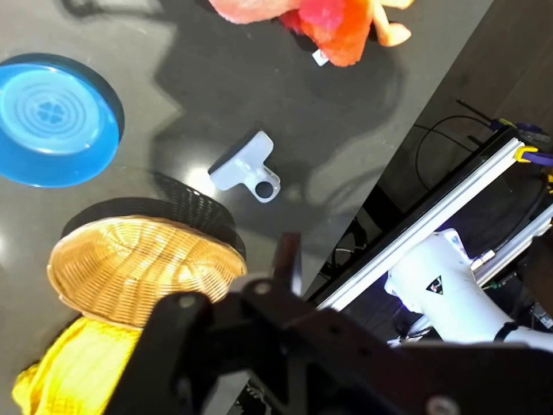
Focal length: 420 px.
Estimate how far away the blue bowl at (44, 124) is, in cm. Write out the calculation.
True size ≈ 12.6 cm
Edge pixels: (46, 53), (46, 188)
Size in pixels = 188 − 53 = 135 px
Depth = focal length × true size ÷ size in pixels = 420 × 12.6 ÷ 135 = 39.2 cm
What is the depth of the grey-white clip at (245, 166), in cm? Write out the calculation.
True size ≈ 7.9 cm
Edge pixels: (232, 147), (269, 201)
Size in pixels = √((269 − 232)² + (201 − 147)²) = 65 px
Depth = focal length × true size ÷ size in pixels = 420 × 7.9 ÷ 65 = 51.0 cm
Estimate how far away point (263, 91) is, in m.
0.485
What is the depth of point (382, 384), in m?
0.074
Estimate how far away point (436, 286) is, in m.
0.780
